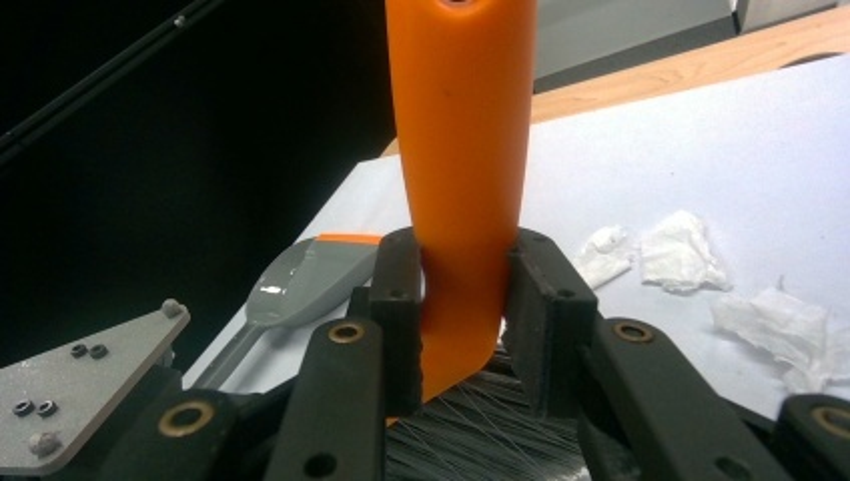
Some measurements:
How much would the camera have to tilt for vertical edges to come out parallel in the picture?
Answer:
30°
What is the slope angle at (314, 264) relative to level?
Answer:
2°
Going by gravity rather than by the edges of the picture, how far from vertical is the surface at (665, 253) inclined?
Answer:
85°
